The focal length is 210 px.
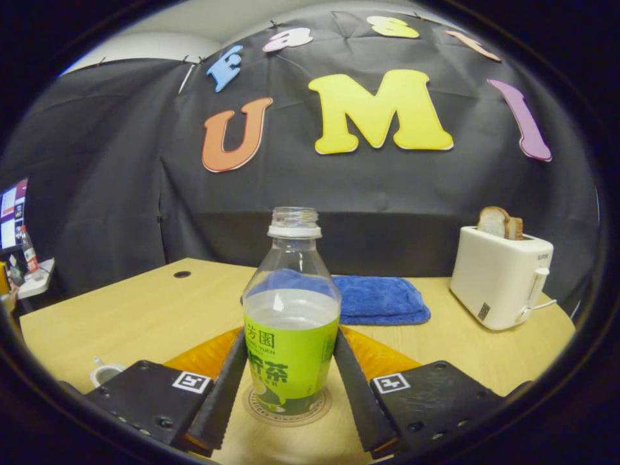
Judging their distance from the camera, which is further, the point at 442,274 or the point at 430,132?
the point at 442,274

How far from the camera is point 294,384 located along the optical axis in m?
0.096

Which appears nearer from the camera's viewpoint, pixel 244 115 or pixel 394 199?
pixel 394 199

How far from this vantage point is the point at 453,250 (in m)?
0.423

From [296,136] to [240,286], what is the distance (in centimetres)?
49.6

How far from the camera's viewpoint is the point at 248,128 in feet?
2.025

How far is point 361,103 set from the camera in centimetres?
45.2

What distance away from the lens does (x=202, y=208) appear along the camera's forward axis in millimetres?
724

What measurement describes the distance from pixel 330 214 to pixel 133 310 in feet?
1.801

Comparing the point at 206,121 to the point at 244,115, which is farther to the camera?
the point at 206,121

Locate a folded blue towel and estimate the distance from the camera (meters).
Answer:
(380,301), 0.339 meters

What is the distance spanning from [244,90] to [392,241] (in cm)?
83.5

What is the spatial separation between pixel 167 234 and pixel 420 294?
1.102m

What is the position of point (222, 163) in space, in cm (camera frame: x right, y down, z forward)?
(-31.6, -29.0, 67.5)

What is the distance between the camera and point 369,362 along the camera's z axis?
0.267ft

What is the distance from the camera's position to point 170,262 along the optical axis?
0.912 metres

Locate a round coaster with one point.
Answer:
[287, 420]

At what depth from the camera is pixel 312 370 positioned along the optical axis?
0.324 feet

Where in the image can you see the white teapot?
[104,373]

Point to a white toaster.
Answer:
[499, 278]

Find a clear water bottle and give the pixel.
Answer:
(291, 335)

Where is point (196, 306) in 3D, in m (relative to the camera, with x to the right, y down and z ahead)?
(-0.233, 0.174, 0.358)
